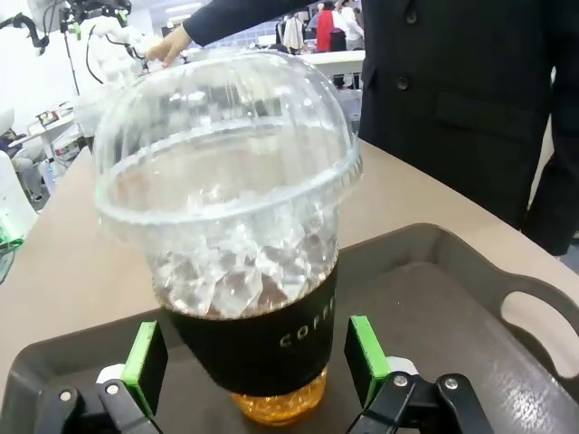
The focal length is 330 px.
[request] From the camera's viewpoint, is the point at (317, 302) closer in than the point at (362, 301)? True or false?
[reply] True.
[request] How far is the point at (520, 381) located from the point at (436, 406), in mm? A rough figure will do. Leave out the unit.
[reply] 139
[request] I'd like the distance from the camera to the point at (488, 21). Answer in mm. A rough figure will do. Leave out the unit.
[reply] 291
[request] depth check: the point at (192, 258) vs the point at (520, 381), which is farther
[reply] point at (520, 381)
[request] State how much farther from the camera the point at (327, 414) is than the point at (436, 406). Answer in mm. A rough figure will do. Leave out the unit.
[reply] 89
